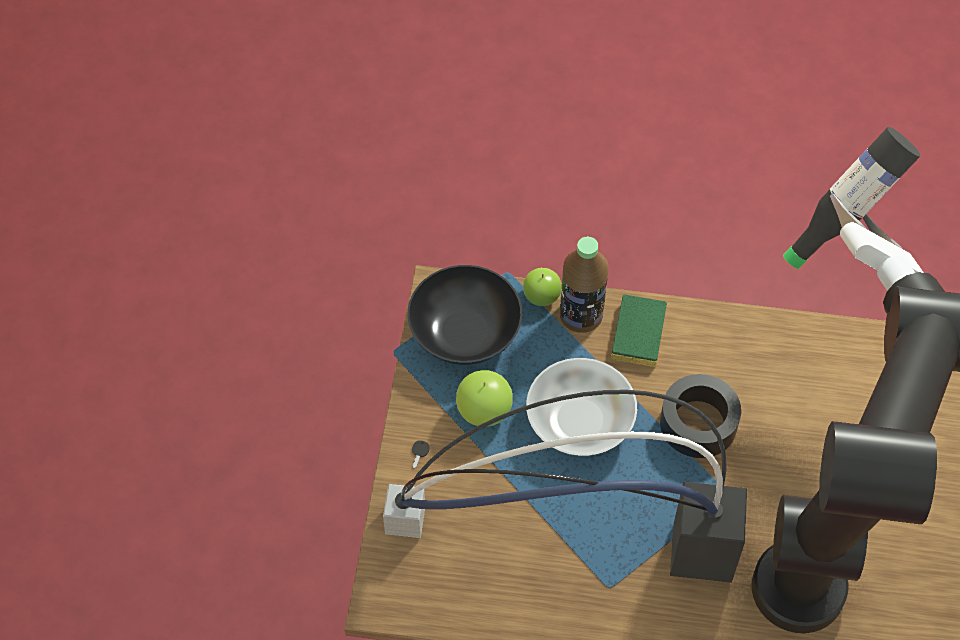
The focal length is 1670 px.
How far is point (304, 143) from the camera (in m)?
3.668
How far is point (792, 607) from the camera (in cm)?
229.9
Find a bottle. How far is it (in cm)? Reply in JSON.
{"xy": [856, 191], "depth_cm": 228.6}
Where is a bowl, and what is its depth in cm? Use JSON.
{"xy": [581, 409], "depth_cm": 249.3}
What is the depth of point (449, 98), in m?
3.733
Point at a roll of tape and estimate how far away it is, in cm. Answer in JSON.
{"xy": [707, 394], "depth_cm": 248.2}
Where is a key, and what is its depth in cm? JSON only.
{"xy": [420, 451], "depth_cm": 246.1}
